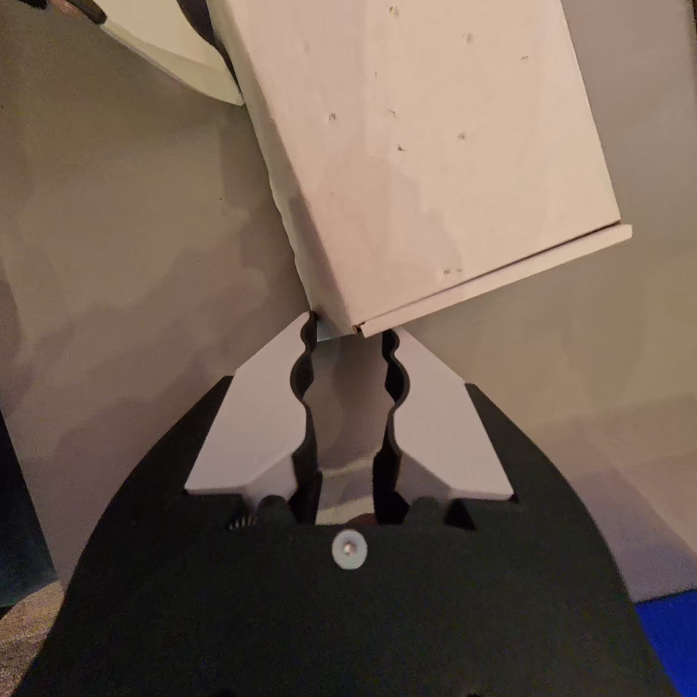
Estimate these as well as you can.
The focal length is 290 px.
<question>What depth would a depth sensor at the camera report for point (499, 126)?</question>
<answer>102 millimeters</answer>
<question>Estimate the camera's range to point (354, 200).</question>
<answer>105 millimeters</answer>
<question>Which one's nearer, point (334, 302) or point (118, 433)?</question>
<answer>point (334, 302)</answer>
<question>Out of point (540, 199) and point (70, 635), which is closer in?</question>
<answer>point (70, 635)</answer>
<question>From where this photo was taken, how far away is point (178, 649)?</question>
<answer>40 millimeters</answer>
